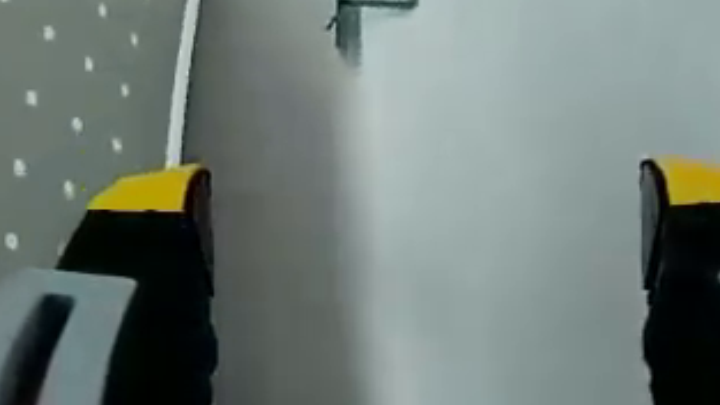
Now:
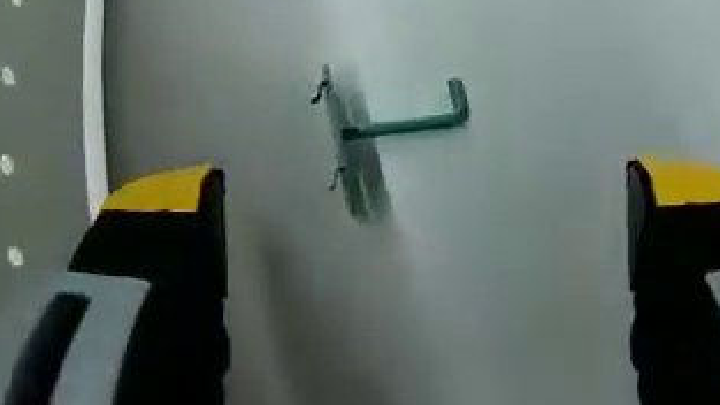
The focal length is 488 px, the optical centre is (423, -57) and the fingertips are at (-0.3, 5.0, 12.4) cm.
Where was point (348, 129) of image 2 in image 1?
out of view
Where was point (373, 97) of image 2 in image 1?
out of view
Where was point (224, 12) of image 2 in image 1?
out of view
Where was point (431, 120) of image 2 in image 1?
[394, 2]
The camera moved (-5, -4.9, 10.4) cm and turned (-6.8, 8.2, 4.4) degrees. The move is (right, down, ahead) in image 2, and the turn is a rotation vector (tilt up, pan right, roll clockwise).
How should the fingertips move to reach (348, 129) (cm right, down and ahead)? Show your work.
Same point in image 1: out of view, so can't triangulate
Depth by eye: about 13.8 cm
Right of the camera: about -2.2 cm
Down from the camera: about 5.6 cm
From the fingertips = (right, down, depth) - fingertips = (-2.2, 5.6, 13.8) - (-0.3, 5.0, 12.4) = (-1.9, 0.6, 1.4) cm
Would the fingertips close on that exact spot? maybe
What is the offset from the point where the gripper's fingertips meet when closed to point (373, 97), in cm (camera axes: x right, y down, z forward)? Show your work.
Same point in image 1: out of view, so can't triangulate
Depth by eye: about 14.7 cm
Right of the camera: about -1.5 cm
Down from the camera: about 4.8 cm
From the fingertips = (right, down, depth) - fingertips = (-1.5, 4.8, 14.7) - (-0.3, 5.0, 12.4) = (-1.2, -0.2, 2.3) cm
Would the fingertips close on that exact spot? no
